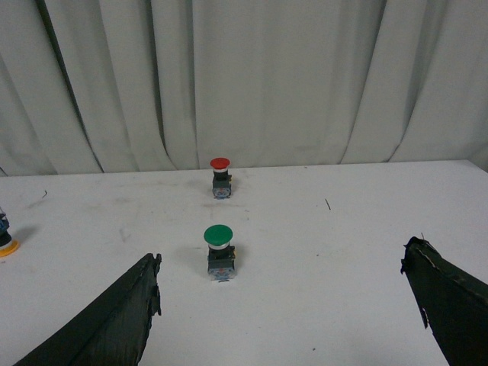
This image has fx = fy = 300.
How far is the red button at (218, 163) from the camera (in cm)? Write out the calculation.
True span ≈ 3.7 cm
Edges: (210, 163), (229, 163)
Apparent span = 229 − 210 = 19 px
Distance from the camera = focal length × true span ÷ apparent span = 300 × 3.7 ÷ 19 = 58.4 cm
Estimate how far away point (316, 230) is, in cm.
52.0
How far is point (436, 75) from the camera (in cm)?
58.4
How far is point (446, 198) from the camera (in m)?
0.592
